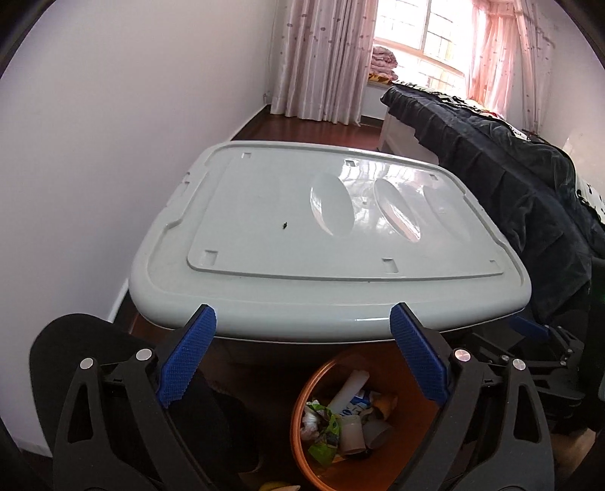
- Which one's nearer, the spot at (168, 343) or the spot at (230, 140)?
1) the spot at (168, 343) 2) the spot at (230, 140)
- 1)
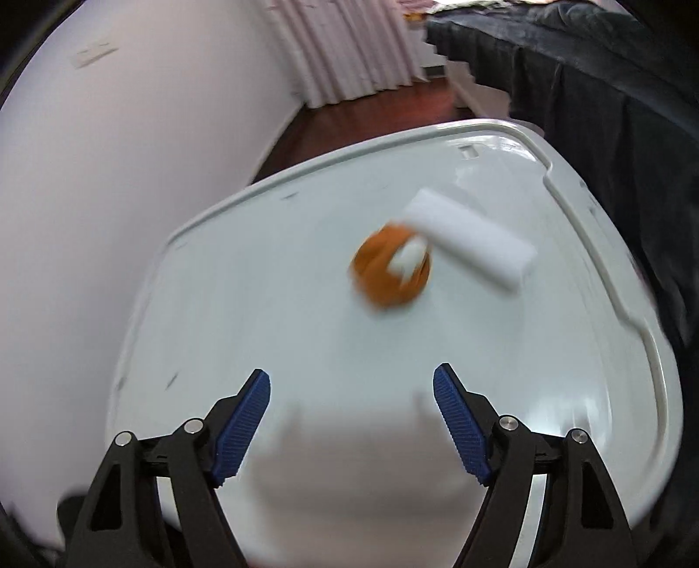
- Which one's nearer, the spot at (356, 486) or the spot at (215, 211)?
1) the spot at (356, 486) 2) the spot at (215, 211)
- 1)
